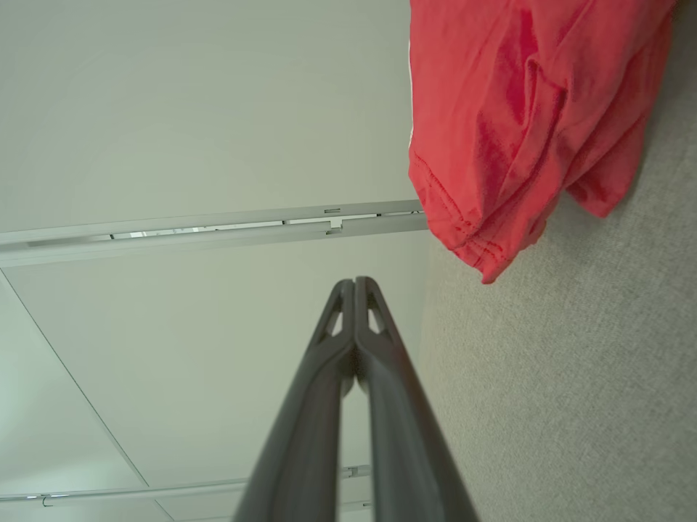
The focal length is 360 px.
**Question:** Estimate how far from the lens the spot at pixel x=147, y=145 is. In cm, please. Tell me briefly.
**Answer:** 68.1 cm.

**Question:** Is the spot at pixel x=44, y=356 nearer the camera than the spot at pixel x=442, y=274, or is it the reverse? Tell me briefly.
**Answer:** The spot at pixel x=442, y=274.

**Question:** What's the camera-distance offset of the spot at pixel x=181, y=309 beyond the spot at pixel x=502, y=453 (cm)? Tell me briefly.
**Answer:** Around 60.5 cm deeper.

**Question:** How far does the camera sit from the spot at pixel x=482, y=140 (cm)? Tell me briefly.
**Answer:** Roughly 14.4 cm from the viewpoint.

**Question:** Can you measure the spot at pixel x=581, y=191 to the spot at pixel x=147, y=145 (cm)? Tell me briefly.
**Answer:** Straight line: 74.3 cm.

